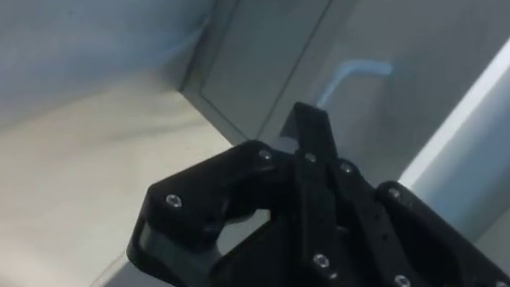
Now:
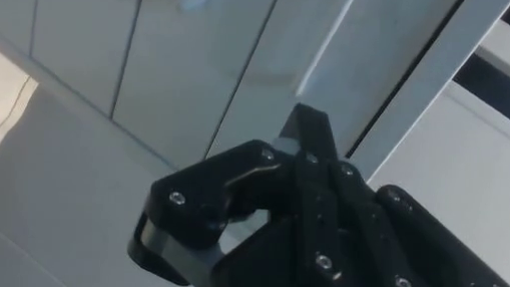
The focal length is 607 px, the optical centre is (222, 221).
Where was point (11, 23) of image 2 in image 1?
[245, 116]
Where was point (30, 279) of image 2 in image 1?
out of view
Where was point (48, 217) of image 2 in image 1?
out of view
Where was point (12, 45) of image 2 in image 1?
[239, 133]
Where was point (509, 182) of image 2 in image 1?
out of view
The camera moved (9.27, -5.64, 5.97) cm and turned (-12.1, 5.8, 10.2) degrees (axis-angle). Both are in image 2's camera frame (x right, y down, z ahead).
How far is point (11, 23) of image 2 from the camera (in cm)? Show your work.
Match in image 1: (245, 116)
Lens distortion: small
Without the rotation = (245, 116) rotated by (12.1, -5.8, -10.2) degrees = (151, -20)
Parallax in x = 151 - 11 = 140 px
Pixels from centre = 151 - 222 = -71 px
Depth = (focal length · move right - pixels from centre · move ahead) / parallax = (607 · 9.27 - (-71) · 5.97) / 140 = (5626.89 - (-423.87)) / 140 = 6050.76 / 140 = 43.2 cm
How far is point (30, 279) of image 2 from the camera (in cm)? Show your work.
Match in image 1: out of view, so can't triangulate
Depth by eye ≈ 134.5 cm
